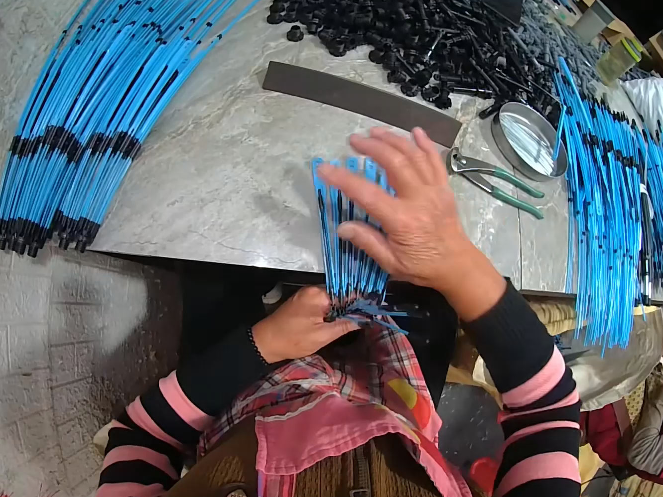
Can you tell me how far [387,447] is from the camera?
231 millimetres

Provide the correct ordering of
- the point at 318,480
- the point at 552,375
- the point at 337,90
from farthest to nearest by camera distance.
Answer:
the point at 337,90 > the point at 552,375 > the point at 318,480

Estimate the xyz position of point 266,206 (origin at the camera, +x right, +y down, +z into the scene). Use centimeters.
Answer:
(-6.7, -4.4, 30.7)

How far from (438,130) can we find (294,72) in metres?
0.189

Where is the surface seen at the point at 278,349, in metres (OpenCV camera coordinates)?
(-0.052, 0.100, 0.289)

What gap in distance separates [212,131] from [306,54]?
0.167 meters

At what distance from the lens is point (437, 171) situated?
249 millimetres

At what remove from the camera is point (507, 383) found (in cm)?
25.2

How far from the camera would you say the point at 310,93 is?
0.327 meters

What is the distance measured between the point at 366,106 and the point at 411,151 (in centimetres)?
13.0

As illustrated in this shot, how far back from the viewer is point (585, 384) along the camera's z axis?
0.440m

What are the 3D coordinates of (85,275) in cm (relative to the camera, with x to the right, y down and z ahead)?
(-47.8, 4.6, 45.3)

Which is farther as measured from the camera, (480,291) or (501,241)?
(501,241)

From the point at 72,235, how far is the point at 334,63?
38.6 centimetres

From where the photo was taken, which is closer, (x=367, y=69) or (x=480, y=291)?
(x=480, y=291)

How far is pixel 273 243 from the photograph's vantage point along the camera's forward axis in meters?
0.301

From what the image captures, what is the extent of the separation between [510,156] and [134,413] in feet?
1.843

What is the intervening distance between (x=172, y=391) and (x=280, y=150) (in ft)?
0.932

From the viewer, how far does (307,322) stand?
0.289 meters

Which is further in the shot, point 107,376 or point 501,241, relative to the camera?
point 107,376

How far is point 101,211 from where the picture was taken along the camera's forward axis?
269 mm

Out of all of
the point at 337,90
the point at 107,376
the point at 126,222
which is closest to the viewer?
the point at 126,222

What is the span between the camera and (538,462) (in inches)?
6.75
